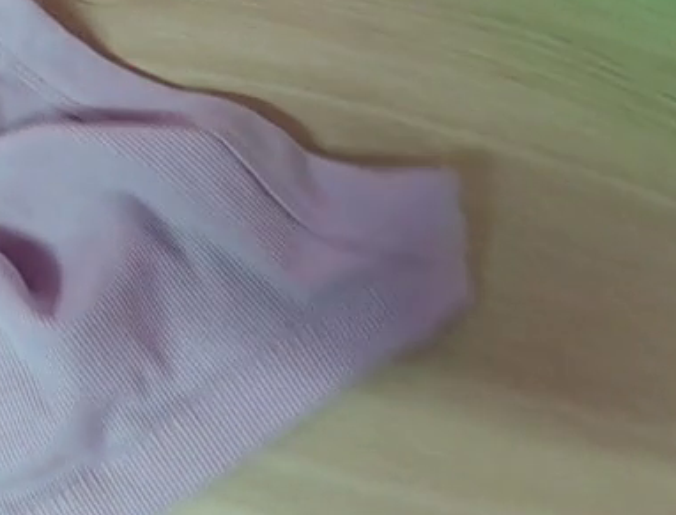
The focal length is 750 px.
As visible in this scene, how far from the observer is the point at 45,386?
231 mm

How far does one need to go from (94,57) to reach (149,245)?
0.252 ft

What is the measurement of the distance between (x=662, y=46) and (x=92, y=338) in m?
0.241

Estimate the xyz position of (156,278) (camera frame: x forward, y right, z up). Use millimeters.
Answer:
(241, -59, -7)

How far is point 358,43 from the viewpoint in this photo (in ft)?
0.863

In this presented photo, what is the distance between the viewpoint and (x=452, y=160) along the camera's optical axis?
25.4 cm

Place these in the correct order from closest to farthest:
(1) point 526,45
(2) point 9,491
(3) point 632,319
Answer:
(2) point 9,491
(3) point 632,319
(1) point 526,45

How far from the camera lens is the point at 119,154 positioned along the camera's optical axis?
0.815ft

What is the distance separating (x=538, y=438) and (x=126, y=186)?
16.1 centimetres

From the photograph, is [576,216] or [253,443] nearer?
[253,443]

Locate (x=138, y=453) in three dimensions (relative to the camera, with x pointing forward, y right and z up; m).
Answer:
(0.228, -0.063, -0.063)

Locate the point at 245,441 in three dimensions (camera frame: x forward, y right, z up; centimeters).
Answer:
(23.0, -2.9, -5.8)

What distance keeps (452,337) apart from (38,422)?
139mm

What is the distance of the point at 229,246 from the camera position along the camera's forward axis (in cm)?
24.4

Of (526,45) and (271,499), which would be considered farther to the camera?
(526,45)

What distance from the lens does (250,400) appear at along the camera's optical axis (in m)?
0.233

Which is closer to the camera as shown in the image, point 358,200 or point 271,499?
point 271,499

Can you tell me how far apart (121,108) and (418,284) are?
4.73 inches

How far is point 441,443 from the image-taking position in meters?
0.232

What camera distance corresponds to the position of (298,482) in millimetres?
228

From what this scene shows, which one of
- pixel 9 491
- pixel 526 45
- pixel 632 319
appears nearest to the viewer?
pixel 9 491

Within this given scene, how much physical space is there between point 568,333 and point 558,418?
0.093ft

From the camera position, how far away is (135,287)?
24.0 cm
